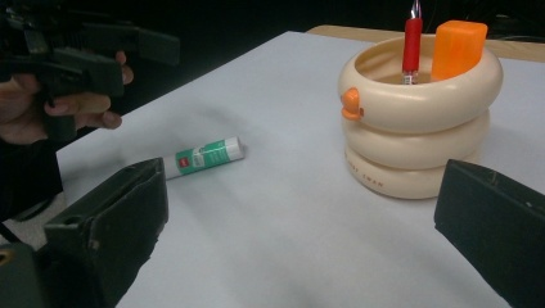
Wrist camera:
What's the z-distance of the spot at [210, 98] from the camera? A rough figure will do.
45 cm

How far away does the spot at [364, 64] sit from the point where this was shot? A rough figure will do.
23 cm

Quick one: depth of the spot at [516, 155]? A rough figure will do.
23 cm

